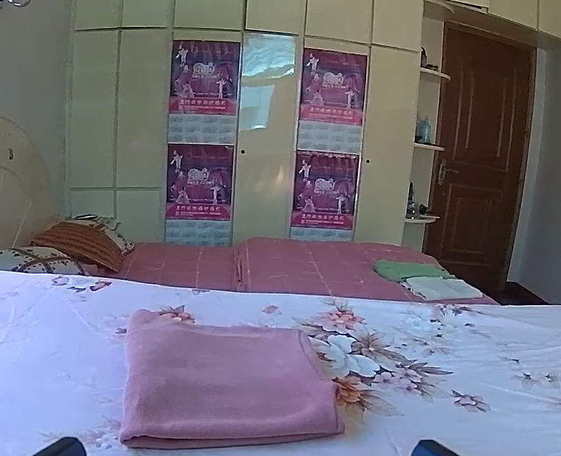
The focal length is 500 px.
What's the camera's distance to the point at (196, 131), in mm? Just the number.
2901
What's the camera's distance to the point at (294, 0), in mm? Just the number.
2785
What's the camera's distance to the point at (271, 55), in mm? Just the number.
2857
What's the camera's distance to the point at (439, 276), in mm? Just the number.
2077
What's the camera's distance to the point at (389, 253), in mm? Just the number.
2484
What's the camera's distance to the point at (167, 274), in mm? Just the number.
2070
